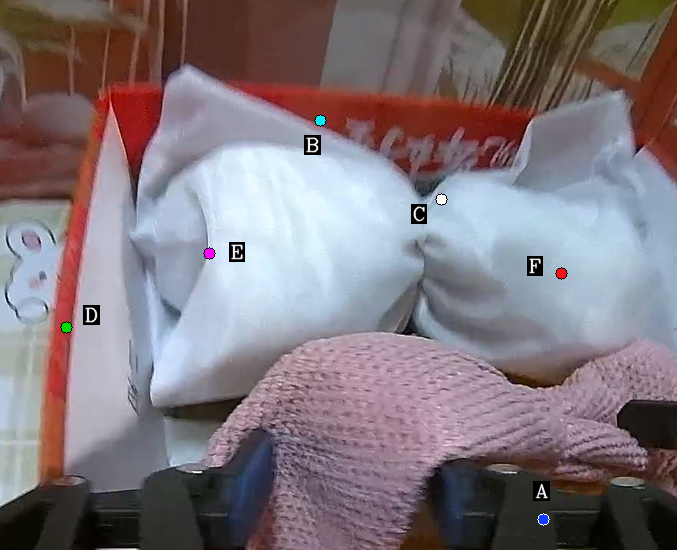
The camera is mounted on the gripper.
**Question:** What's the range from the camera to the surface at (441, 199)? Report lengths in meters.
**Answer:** 0.235 metres.

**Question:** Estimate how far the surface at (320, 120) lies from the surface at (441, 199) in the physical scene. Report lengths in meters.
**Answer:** 0.069 metres.

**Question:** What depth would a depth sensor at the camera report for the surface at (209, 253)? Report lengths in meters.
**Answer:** 0.184 metres.

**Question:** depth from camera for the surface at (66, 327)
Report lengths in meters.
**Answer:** 0.142 metres.

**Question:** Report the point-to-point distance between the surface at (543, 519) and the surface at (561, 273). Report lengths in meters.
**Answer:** 0.155 metres.

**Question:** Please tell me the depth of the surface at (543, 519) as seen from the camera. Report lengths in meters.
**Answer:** 0.079 metres.

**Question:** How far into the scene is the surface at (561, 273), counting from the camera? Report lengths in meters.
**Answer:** 0.218 metres.

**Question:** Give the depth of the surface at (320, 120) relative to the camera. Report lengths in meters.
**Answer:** 0.257 metres.

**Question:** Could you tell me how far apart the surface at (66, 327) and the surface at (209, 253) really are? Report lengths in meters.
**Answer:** 0.057 metres.

